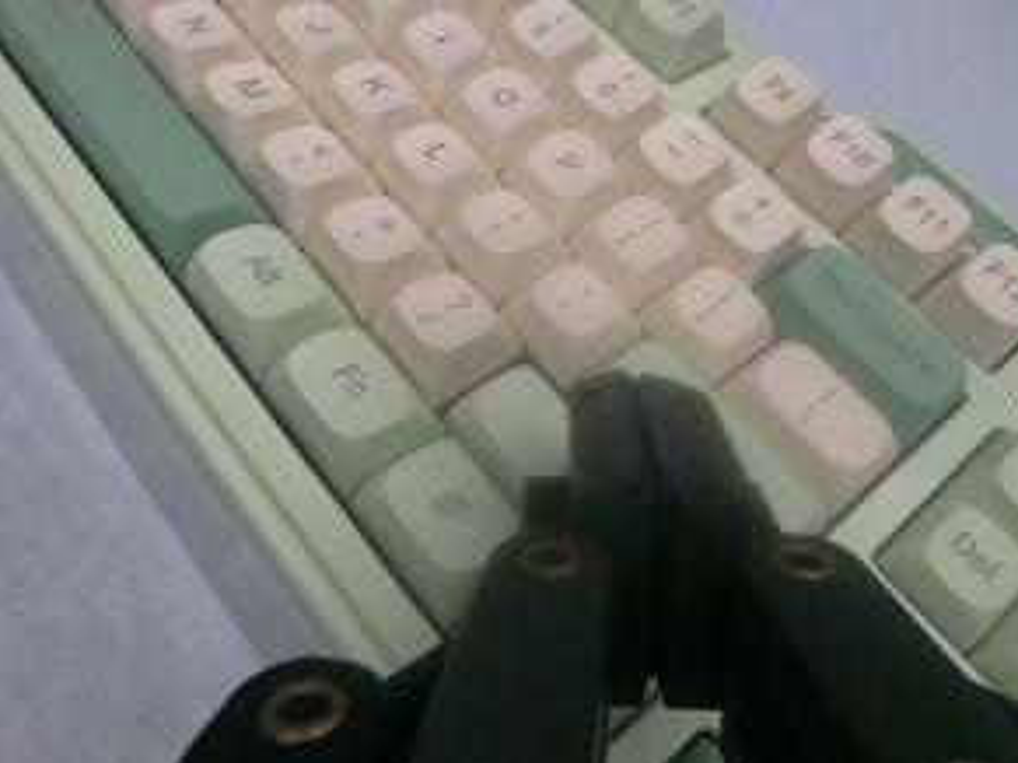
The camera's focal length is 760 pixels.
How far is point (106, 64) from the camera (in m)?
0.127
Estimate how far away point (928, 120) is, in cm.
22.3
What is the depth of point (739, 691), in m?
0.072
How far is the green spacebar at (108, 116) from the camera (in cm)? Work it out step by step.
True size ≈ 1.7 cm
Opposite edges: (75, 143), (157, 78)
Size in pixels = √((157 − 75)² + (143 − 78)²) = 105 px
Distance = focal length × true size / size in pixels = 760 × 1.7 / 105 = 12.3 cm
